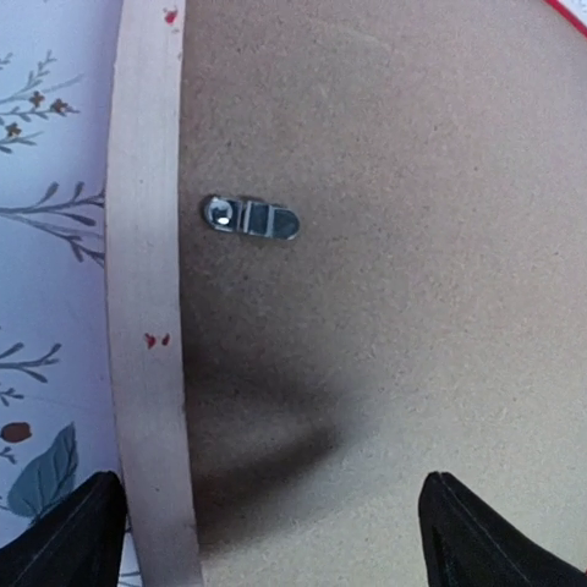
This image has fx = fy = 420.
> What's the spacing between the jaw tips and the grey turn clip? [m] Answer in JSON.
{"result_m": 0.07}
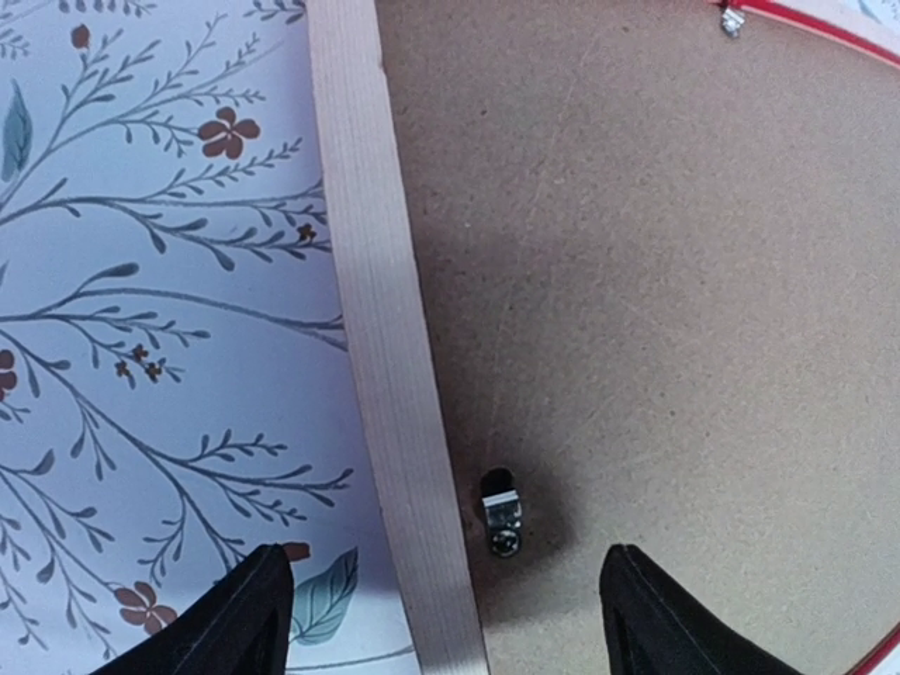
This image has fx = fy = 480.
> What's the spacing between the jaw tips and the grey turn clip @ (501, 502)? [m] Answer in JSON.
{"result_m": 0.02}
